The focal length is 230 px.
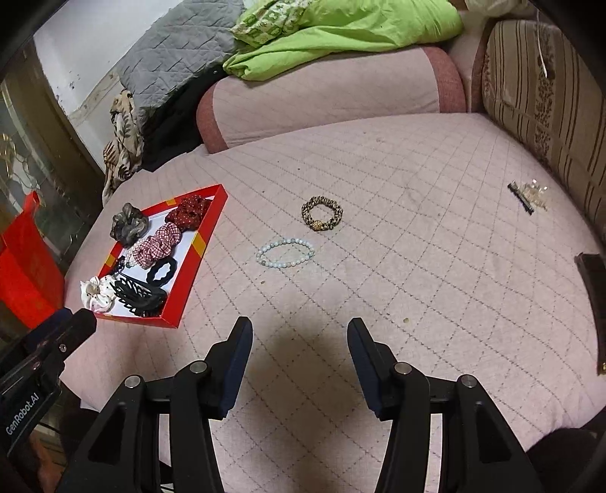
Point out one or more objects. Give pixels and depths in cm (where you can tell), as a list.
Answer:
- small pearl hair clip (528, 195)
- pale bead bracelet (260, 254)
- leopard-print scrunchie (317, 226): 28.9 cm

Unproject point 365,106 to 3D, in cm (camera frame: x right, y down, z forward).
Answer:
(16.9, -39.7, 48.4)

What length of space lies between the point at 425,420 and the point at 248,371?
0.183 m

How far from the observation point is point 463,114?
0.411 meters

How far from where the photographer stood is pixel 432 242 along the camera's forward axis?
229mm

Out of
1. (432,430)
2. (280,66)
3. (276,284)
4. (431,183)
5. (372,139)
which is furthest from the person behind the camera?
(280,66)

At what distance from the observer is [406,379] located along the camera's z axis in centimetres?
6.8

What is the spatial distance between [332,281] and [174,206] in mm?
375

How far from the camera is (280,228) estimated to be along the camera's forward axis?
12.43 inches

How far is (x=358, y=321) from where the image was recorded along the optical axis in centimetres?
11.0

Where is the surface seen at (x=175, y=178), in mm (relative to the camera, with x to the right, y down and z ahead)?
(-353, -236, 570)

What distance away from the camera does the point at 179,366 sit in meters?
0.217

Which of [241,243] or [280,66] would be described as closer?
[241,243]

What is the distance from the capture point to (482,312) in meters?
0.163

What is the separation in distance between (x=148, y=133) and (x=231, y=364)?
0.952 m

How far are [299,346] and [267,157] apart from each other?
39.8 centimetres

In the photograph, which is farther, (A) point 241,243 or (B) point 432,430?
(A) point 241,243

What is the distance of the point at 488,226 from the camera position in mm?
213
